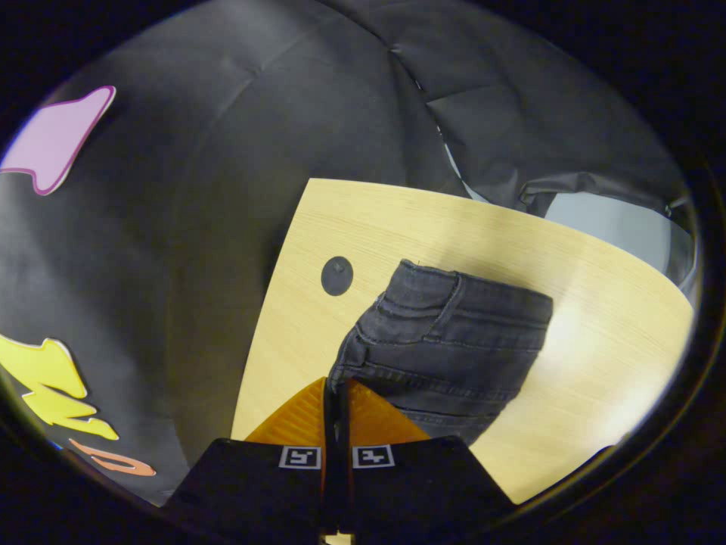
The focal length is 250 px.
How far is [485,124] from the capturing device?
47.0 centimetres

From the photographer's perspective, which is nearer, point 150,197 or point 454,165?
point 150,197

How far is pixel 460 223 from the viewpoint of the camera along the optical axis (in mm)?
225

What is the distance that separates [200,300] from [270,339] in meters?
0.14

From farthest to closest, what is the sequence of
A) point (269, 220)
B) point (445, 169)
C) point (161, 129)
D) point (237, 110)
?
point (445, 169), point (269, 220), point (237, 110), point (161, 129)

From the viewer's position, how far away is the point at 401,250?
261 millimetres

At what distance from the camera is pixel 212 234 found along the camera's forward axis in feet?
0.87

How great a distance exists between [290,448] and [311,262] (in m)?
0.29

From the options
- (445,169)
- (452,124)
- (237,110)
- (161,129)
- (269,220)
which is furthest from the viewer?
(445,169)

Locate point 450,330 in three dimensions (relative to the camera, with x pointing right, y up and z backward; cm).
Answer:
(7.3, -5.3, -18.6)

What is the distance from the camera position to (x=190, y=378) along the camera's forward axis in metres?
0.28

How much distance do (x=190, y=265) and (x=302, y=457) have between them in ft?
0.96

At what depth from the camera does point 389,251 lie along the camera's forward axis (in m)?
0.27

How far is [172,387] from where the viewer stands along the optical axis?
25.5cm

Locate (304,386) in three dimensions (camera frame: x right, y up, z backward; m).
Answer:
(-0.082, -0.190, -0.313)

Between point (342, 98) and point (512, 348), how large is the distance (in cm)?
43.2

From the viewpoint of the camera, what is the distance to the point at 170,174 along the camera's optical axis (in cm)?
19.2

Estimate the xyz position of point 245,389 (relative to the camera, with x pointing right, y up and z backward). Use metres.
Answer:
(-0.233, -0.272, -0.399)

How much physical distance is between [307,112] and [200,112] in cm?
15.7

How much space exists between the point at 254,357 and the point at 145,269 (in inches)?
10.55

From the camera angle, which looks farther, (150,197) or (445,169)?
(445,169)

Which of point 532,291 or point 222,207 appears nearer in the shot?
point 532,291

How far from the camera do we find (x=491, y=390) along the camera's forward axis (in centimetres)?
16.6
